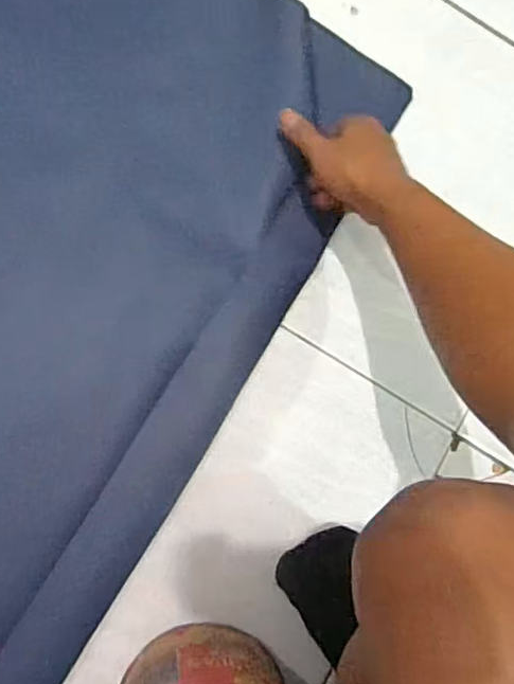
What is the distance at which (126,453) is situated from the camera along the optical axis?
56.7 centimetres

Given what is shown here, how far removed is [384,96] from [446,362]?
0.352 metres

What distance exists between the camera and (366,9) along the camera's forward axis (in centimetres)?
67.6

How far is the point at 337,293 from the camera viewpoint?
618 mm

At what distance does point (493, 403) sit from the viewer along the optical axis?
36.5cm

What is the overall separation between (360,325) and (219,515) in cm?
23.2

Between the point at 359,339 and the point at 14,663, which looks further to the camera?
the point at 359,339

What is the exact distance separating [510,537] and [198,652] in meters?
0.336

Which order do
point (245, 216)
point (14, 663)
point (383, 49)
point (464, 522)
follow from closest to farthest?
point (464, 522) → point (14, 663) → point (245, 216) → point (383, 49)

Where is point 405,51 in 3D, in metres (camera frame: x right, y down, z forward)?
(0.152, -0.300, 0.679)

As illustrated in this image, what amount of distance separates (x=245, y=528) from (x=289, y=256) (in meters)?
0.266

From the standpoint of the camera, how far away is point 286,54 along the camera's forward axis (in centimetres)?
61.8

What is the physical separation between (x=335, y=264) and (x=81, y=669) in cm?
45.0

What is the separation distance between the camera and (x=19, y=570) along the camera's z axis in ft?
1.705

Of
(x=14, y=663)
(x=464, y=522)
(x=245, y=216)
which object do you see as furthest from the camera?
(x=245, y=216)

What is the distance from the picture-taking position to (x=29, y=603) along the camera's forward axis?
1.702ft

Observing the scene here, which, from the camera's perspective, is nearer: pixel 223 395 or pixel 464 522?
pixel 464 522

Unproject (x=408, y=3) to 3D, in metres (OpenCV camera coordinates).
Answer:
(0.155, -0.349, 0.681)

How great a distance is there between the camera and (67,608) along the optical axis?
1.740 ft

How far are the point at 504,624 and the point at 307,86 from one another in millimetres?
554

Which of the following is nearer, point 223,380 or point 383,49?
point 223,380

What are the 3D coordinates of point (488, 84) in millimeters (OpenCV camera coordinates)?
(240, -267, 685)

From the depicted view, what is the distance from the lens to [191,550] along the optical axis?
539 mm
